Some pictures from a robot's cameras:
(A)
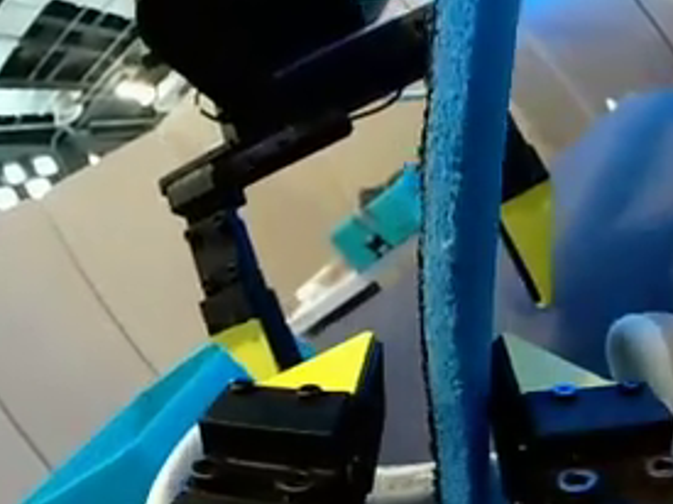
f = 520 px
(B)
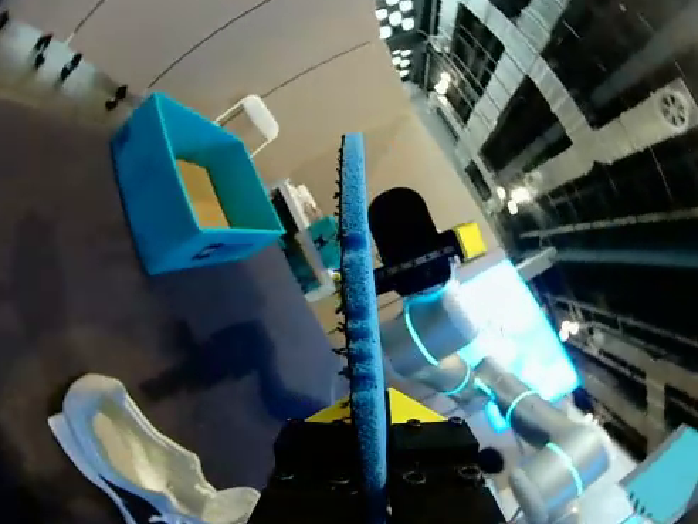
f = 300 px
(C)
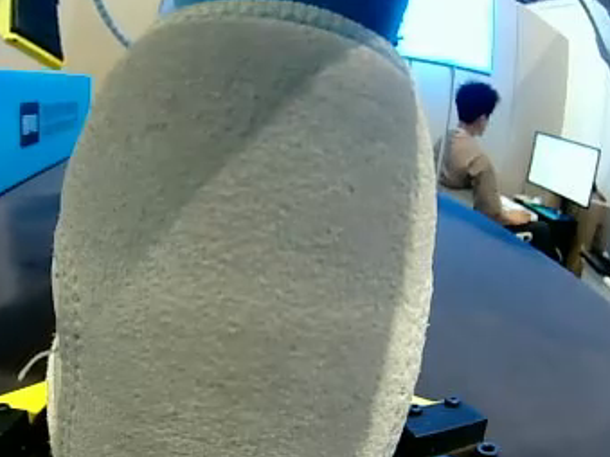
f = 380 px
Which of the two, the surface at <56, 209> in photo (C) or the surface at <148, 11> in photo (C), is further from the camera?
surface at <148, 11> in photo (C)
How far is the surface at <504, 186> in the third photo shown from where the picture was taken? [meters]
2.36
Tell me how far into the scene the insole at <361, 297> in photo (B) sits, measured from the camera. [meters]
0.08
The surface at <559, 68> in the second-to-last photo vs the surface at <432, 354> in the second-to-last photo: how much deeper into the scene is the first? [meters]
2.29
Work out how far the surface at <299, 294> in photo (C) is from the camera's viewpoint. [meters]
0.05
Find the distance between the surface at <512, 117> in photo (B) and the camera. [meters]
4.41
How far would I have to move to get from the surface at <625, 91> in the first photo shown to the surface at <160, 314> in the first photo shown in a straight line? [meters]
2.35
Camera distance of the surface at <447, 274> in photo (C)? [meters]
0.31
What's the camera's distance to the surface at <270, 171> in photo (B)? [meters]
2.70
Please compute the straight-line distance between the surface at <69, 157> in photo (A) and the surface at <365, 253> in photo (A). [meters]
7.30
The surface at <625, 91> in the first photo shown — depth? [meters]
1.78
